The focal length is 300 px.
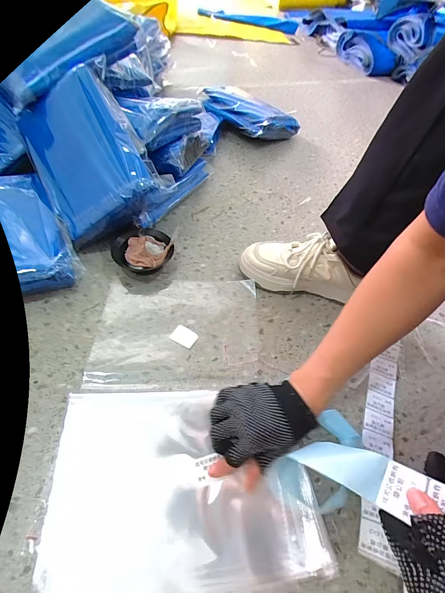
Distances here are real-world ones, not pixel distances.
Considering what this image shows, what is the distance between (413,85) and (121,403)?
49.8 centimetres

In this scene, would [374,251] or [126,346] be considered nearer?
[374,251]

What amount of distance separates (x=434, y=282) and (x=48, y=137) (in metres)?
0.653

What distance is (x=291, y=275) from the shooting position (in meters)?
0.526

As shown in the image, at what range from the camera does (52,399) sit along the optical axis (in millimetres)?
407

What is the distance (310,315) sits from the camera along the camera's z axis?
0.536m

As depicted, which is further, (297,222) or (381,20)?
(381,20)

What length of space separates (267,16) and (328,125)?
4.450 feet

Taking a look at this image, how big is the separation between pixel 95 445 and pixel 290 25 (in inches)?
95.61

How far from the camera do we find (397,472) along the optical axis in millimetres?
265

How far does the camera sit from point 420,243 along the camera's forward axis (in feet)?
0.971

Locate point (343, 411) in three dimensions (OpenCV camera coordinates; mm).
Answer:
(175, 167, 435)

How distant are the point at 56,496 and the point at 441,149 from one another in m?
0.557

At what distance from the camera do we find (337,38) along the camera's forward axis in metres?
1.621

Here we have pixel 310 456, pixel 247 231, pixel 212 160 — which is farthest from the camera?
pixel 212 160

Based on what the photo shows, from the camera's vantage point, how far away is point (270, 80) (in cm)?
132.3

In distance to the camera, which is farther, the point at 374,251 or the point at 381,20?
the point at 381,20

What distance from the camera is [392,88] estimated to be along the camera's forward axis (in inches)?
51.78

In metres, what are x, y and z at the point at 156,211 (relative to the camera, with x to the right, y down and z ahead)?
(-0.133, -0.171, 0.604)

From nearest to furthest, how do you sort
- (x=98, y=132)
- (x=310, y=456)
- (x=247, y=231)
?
(x=310, y=456) < (x=98, y=132) < (x=247, y=231)

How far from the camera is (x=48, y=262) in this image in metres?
0.477

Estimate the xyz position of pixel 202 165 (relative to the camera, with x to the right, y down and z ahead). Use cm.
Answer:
(-4.9, -32.1, 73.7)

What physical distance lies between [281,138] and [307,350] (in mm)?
732
